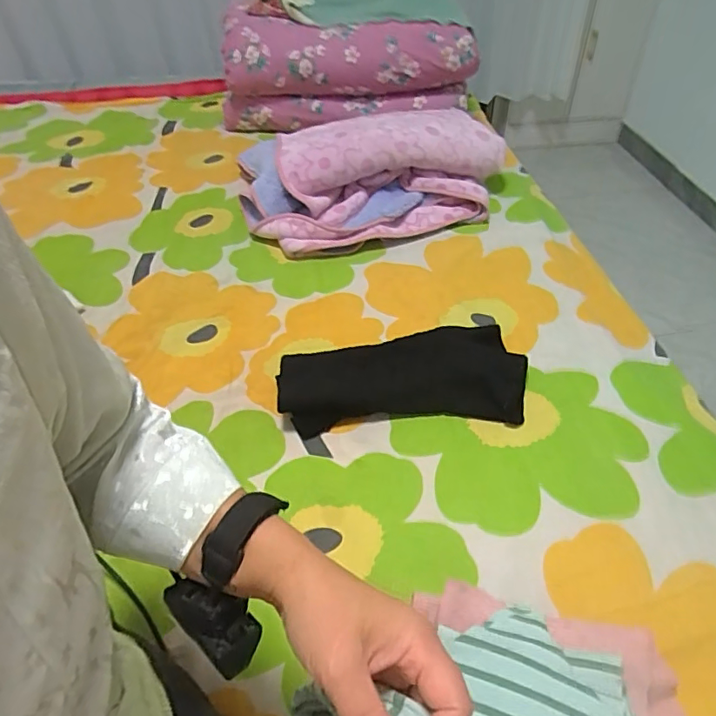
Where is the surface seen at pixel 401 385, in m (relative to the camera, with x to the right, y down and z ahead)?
(0.064, 0.038, 0.749)

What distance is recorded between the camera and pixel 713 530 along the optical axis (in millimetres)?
613

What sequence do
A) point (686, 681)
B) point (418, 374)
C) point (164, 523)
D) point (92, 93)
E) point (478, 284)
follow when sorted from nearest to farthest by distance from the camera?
point (164, 523)
point (686, 681)
point (418, 374)
point (478, 284)
point (92, 93)

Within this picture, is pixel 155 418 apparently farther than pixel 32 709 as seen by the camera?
Yes

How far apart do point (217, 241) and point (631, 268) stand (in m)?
1.451

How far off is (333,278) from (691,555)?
683mm

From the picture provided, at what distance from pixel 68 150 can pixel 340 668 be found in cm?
147.3

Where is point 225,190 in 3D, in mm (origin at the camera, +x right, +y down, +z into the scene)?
(-305, -392, 1204)

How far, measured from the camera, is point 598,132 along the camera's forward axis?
218.8 centimetres

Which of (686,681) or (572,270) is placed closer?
(686,681)

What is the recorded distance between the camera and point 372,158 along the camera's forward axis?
1.003 m

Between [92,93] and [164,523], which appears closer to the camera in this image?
[164,523]

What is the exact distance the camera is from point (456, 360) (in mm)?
770

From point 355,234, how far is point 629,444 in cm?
60.3

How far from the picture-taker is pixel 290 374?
76.9 cm

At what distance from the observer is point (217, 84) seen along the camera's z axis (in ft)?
4.877

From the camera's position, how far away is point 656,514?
0.625 m

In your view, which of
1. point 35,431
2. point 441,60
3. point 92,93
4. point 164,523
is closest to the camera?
point 35,431

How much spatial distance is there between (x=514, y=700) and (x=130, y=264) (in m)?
0.942

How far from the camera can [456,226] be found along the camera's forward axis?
41.82 inches

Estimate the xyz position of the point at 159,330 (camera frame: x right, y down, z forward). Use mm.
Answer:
(-330, -49, 892)

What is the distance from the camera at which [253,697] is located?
0.536 metres

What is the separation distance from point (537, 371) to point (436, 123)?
595 mm
